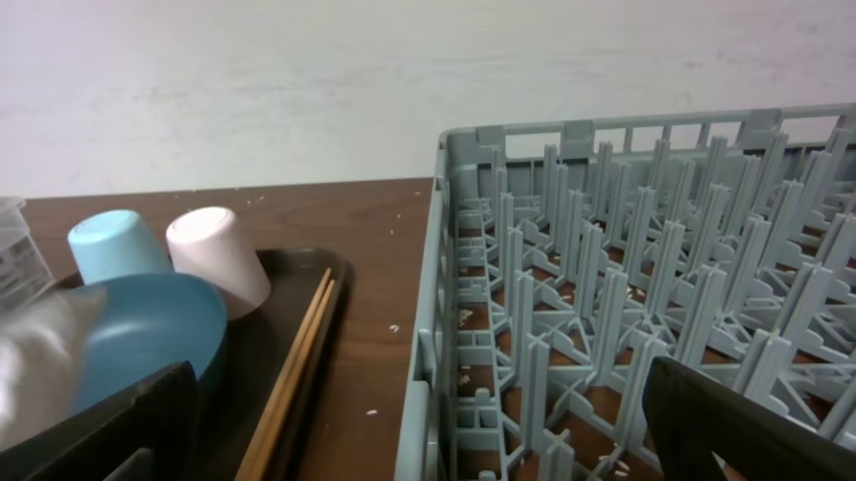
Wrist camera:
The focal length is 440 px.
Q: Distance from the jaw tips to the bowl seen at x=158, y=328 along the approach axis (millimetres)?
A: 221 millimetres.
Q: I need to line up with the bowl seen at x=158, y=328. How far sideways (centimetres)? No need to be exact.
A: 22 centimetres left.
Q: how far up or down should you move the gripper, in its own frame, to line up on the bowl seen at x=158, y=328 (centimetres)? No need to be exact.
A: 14 centimetres down.
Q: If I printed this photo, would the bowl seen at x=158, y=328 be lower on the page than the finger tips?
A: No.
